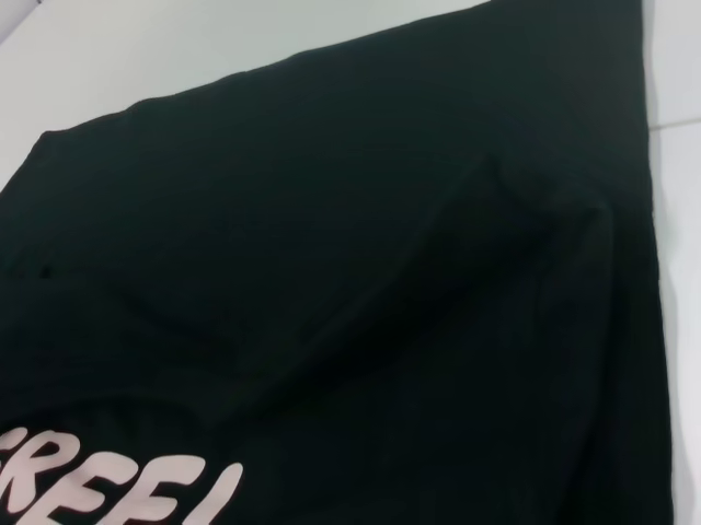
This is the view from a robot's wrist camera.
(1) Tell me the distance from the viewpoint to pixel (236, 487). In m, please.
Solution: 0.270 metres.
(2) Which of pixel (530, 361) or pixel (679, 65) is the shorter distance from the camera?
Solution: Pixel (530, 361).
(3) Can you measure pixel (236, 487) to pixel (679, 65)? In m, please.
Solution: 0.296 metres.
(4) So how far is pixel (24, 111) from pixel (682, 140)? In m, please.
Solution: 0.678 metres.
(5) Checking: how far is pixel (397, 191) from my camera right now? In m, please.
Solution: 0.365 metres.
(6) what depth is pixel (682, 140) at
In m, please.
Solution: 0.306 metres.
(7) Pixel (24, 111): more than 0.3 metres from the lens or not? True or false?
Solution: True.
